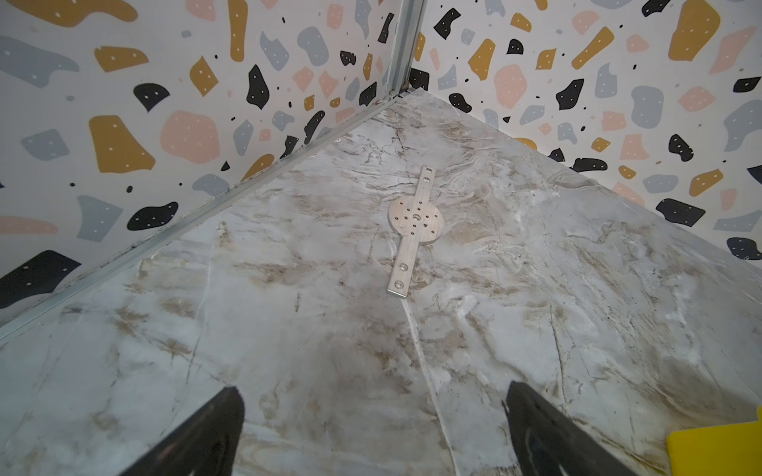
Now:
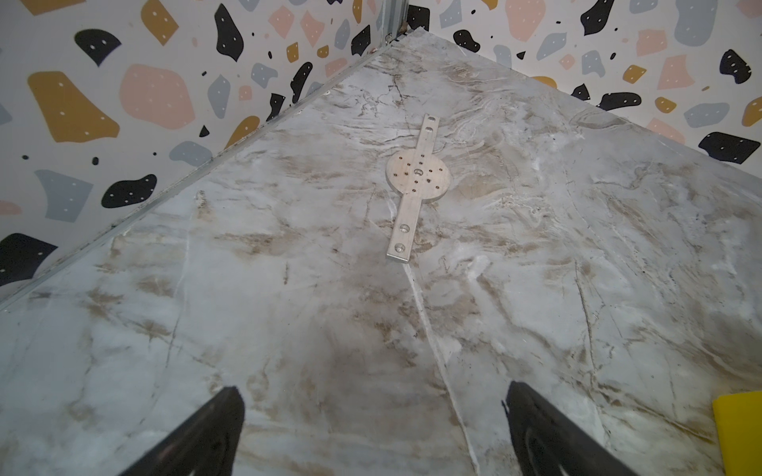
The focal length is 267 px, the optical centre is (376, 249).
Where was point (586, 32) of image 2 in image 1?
[560, 107]
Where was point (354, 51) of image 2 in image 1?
[361, 102]
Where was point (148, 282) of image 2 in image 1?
[172, 303]
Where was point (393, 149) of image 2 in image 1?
[394, 195]
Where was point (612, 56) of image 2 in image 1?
[582, 128]
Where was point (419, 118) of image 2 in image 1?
[418, 168]
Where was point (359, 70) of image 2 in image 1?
[366, 121]
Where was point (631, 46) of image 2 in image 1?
[597, 122]
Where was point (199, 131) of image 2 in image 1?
[221, 166]
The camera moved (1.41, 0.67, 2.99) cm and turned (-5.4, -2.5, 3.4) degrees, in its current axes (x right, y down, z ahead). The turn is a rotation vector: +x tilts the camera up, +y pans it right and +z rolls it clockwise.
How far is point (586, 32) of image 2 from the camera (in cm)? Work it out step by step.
Match in image 1: (560, 107)
Lens distortion: small, but non-square pixels can throw off triangulation
Depth by eye ~ 37.2 cm
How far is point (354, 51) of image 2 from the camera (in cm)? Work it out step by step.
Match in image 1: (361, 102)
Lens distortion: small, but non-square pixels can throw off triangulation
Depth by eye ~ 45.0 cm
